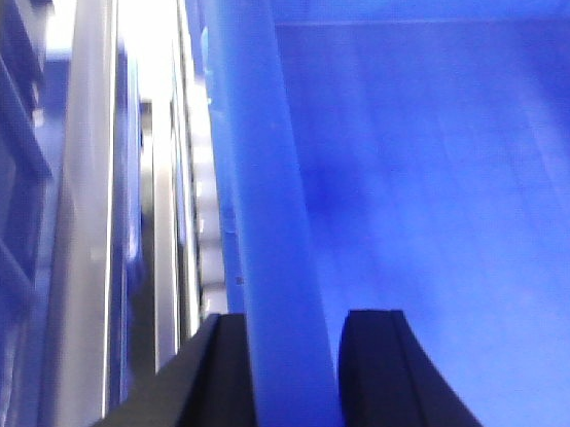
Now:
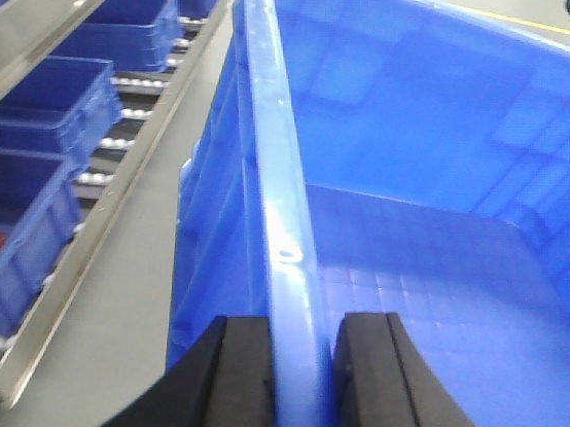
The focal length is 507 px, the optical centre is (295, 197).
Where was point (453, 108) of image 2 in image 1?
out of view
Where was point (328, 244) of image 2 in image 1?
[364, 4]
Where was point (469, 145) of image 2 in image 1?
out of view
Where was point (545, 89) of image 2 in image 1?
out of view
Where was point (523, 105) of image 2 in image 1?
out of view
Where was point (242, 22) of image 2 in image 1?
out of view
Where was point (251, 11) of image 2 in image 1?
out of view
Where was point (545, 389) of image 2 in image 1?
out of view
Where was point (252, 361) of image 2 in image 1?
on the gripper
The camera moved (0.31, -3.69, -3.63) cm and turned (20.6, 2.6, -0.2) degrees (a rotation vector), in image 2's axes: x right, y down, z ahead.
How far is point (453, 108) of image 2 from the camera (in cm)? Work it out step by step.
Same point in image 1: out of view, so can't triangulate
Depth by eye ≈ 36.4 cm
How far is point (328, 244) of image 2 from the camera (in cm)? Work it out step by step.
Same point in image 1: (364, 4)
Lens distortion: small
Corrected for the turn = (364, 4) rotated by (-20.6, -2.6, 0.2) degrees = (337, 196)
Parallax in y = 196 - 244 = -48 px
Pixels from centre = 196 - 197 = -1 px
Depth = (focal length · move down - pixels from centre · move ahead) / parallax = (507 · (-3.69) - (-1) · (-3.63)) / (-48) = (-1870.83 - 3.63) / (-48) = -1874.46 / (-48) = 39.1 cm
